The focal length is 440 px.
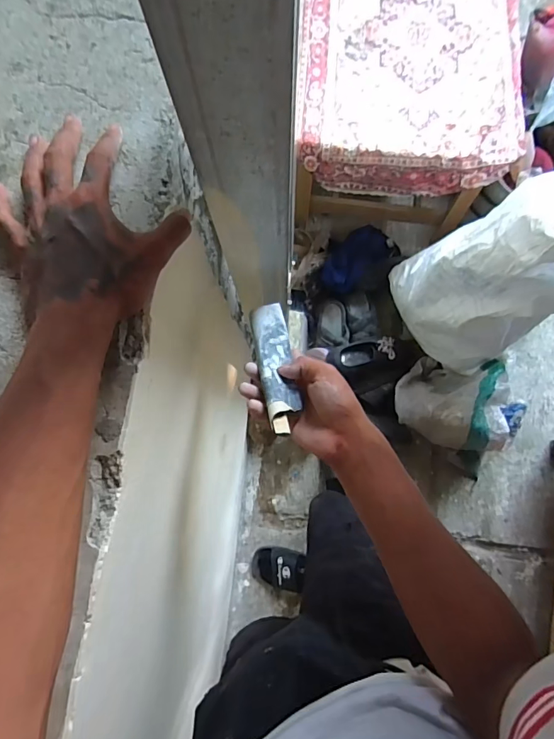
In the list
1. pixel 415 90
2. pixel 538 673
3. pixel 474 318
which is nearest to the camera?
pixel 538 673

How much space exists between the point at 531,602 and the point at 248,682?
1206 mm

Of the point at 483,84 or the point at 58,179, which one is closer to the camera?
the point at 58,179

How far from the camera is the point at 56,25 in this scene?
1.262 ft

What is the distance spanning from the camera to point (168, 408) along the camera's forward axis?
432 millimetres

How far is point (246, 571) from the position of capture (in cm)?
131.6

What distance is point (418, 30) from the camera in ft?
3.750

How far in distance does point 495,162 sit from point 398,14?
19.88 inches

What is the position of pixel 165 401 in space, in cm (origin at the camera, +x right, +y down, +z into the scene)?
(-10.6, 3.0, 41.9)

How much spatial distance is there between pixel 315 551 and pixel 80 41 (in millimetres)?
720

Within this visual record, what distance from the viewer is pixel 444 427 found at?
1118mm

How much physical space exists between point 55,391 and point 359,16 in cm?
135.4

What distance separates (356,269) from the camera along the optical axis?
133.4 centimetres

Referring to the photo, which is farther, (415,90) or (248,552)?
(248,552)

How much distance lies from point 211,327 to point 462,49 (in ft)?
3.599

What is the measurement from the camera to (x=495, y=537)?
1307mm

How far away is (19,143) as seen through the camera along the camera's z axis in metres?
0.368

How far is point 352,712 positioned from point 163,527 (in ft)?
0.819

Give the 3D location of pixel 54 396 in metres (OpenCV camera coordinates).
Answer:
(-0.125, 0.015, 0.248)

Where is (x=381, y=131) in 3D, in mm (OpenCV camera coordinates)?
(251, -570, 1057)

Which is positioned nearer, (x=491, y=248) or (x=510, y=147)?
(x=491, y=248)

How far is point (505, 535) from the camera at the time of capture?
1307 millimetres

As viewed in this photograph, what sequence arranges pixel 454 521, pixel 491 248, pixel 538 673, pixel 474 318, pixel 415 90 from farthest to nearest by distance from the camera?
pixel 454 521, pixel 415 90, pixel 474 318, pixel 491 248, pixel 538 673
